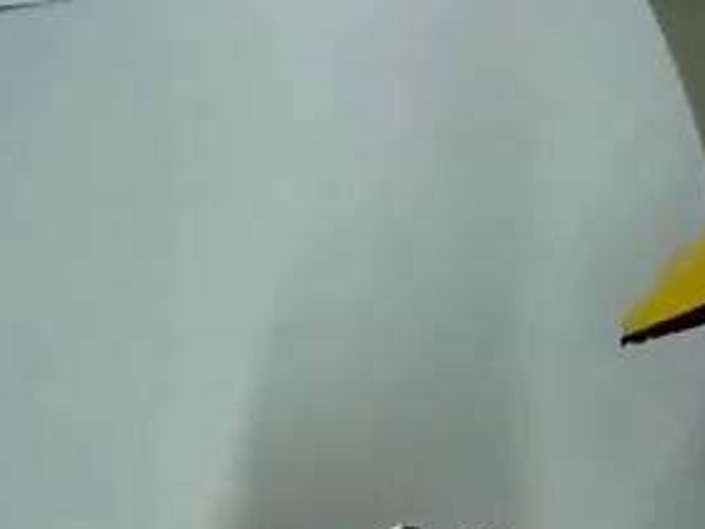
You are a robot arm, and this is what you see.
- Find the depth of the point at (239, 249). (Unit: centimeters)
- around 18.5 centimeters
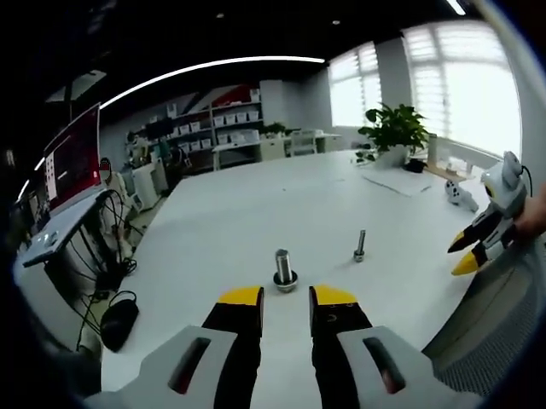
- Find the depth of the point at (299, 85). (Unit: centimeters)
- around 473.0 centimeters
